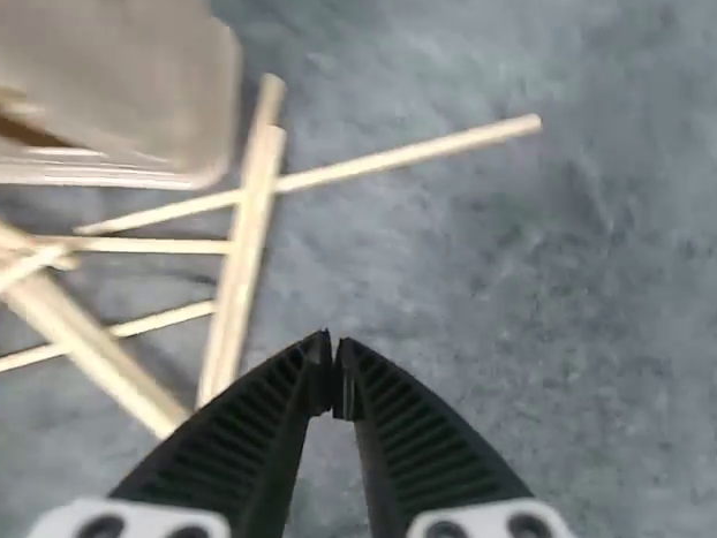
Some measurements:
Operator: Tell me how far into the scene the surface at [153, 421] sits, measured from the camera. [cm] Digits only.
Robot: 20.6
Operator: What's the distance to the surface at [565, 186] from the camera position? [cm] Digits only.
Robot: 21.6
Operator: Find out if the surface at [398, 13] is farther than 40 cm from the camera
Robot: no
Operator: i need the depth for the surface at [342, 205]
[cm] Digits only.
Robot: 21.9
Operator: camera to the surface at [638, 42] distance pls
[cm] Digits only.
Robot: 21.7
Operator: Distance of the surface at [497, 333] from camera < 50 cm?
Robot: yes
